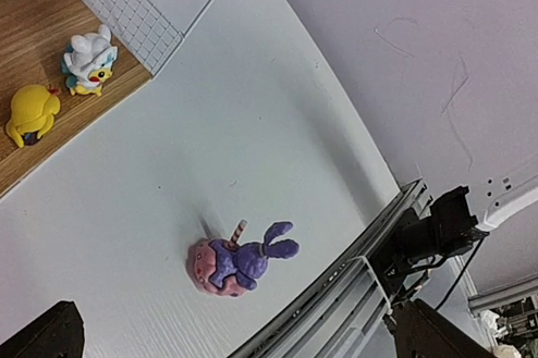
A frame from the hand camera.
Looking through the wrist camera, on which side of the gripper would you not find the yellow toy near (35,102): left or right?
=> right
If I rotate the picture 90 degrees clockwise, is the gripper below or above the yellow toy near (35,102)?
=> below
